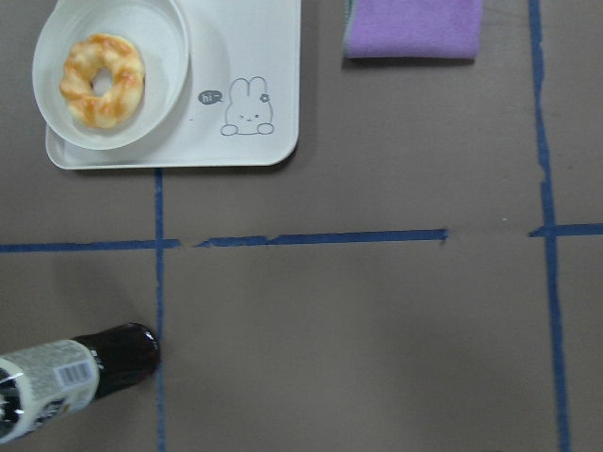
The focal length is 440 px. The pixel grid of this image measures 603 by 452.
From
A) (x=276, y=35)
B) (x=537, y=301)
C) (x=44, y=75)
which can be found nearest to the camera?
(x=537, y=301)

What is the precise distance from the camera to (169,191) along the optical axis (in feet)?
1.597

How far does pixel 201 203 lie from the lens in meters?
0.477

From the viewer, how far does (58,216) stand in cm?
51.8

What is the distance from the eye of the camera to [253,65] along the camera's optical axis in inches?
18.56

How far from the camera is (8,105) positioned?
547 mm

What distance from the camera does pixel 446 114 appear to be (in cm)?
42.4

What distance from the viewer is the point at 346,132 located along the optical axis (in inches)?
17.54

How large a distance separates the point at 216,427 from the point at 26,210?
344mm

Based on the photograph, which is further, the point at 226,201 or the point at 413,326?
the point at 226,201

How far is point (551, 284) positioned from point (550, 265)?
18 mm

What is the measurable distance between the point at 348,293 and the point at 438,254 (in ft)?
0.313

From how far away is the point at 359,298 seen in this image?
432 millimetres

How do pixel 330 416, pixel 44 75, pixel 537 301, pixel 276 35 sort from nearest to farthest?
1. pixel 537 301
2. pixel 330 416
3. pixel 276 35
4. pixel 44 75

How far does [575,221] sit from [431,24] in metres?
0.226

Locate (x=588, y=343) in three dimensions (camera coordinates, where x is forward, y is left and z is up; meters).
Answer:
(0.382, -0.251, -0.104)

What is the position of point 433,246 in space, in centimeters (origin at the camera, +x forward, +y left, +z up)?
(41.8, -12.6, -2.1)

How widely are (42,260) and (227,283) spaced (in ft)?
0.778

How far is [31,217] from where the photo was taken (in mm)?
527

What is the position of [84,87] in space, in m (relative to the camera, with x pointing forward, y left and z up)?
(0.491, 0.247, 0.156)

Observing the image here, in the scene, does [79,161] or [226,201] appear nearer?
[226,201]

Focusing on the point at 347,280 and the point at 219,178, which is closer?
the point at 347,280

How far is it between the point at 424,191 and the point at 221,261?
0.727 ft
